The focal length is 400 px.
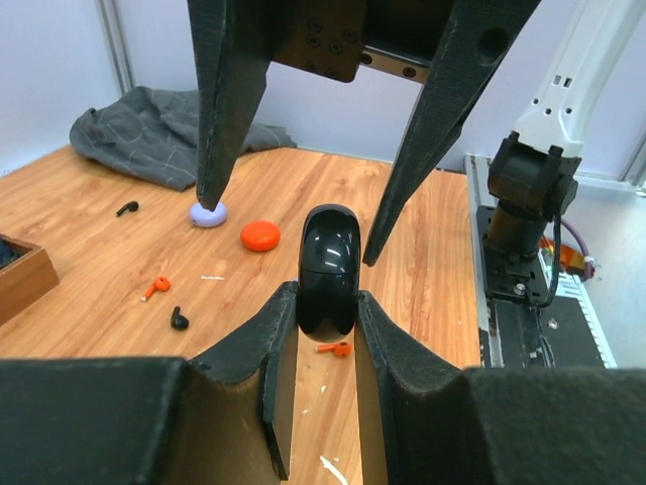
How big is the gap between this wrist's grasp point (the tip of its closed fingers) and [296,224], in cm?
39.8

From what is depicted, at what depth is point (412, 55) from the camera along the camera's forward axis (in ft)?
0.53

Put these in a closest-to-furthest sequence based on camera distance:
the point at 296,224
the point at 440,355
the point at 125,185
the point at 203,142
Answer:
the point at 203,142 → the point at 440,355 → the point at 296,224 → the point at 125,185

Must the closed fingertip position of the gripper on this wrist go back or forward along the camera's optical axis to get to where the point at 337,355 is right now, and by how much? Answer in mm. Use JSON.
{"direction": "forward", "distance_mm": 218}

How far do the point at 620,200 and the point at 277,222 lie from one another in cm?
57.1

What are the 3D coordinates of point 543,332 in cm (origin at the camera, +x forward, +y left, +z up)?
(40.3, -22.1, -8.9)

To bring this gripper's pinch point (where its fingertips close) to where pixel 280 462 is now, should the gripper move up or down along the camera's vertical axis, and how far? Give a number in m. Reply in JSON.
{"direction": "down", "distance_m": 0.032}

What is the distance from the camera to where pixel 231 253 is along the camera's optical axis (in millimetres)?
486

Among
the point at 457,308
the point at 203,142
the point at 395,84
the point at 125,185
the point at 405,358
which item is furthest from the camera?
the point at 395,84

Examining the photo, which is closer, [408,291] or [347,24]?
[347,24]

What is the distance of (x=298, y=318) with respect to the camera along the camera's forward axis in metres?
0.13

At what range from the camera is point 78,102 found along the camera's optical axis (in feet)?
2.45

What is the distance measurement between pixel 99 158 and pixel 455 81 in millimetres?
639

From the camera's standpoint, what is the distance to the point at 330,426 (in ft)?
1.03

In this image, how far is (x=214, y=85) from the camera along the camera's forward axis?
12.9cm

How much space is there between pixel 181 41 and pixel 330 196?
1.550 ft

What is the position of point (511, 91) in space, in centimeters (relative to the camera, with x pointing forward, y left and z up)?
(69.6, -32.4, 27.5)

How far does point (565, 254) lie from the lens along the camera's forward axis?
1.700 feet

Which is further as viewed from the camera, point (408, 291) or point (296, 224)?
point (296, 224)

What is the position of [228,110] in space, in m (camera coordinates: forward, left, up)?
(0.139, 0.036, 0.048)

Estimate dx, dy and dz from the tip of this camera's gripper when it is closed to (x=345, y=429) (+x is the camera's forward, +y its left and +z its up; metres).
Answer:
(0.164, -0.014, -0.128)

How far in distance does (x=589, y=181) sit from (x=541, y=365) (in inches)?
19.05

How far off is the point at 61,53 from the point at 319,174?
0.51m

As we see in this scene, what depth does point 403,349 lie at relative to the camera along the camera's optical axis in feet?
0.29

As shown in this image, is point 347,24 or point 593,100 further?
point 593,100

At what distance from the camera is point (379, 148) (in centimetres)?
80.4

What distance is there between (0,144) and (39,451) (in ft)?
2.60
